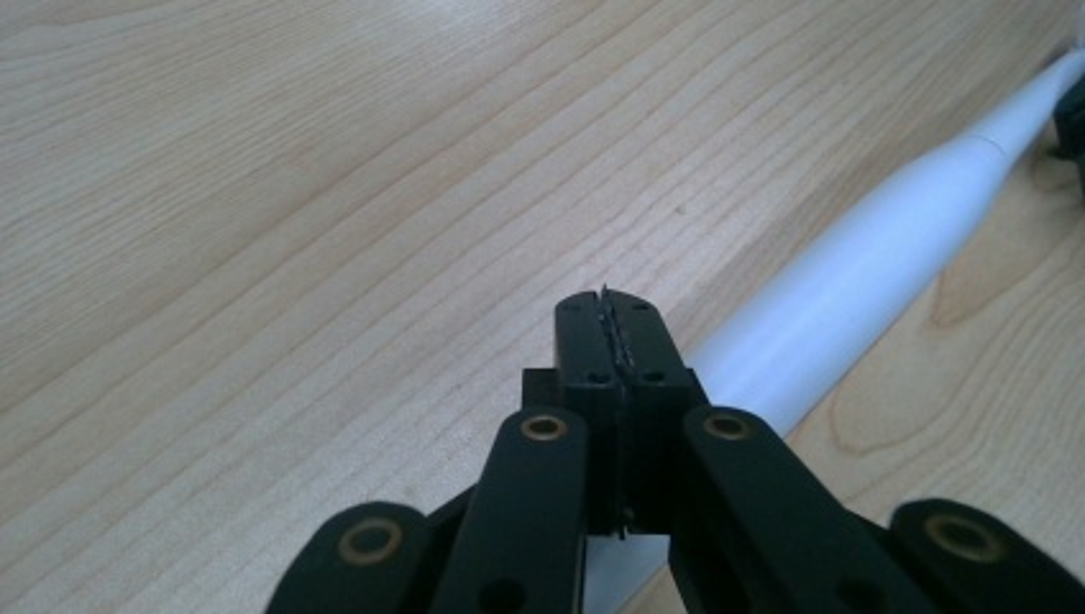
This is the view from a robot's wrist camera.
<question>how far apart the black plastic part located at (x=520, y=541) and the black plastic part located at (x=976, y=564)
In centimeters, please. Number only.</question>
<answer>5.3</answer>
